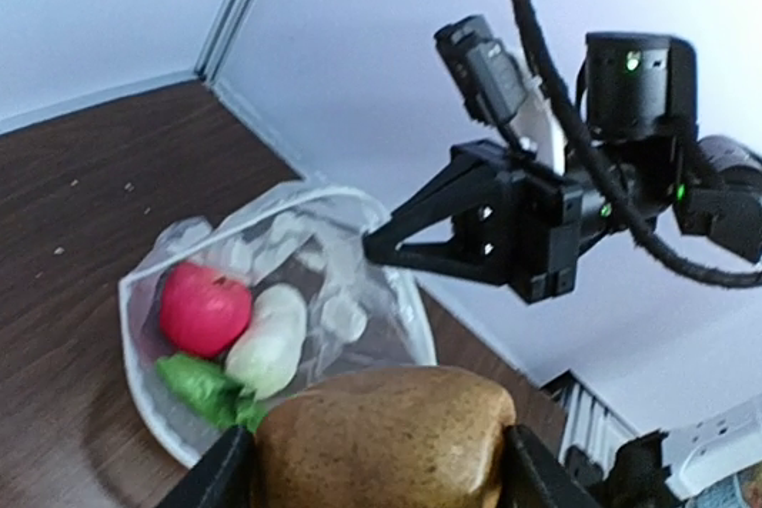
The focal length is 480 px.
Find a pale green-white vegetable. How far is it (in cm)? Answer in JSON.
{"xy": [263, 360], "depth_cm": 32.7}
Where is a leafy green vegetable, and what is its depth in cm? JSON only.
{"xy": [224, 403], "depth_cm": 31.0}
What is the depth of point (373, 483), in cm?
7.5
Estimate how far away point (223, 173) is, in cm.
55.0
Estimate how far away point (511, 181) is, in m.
0.24
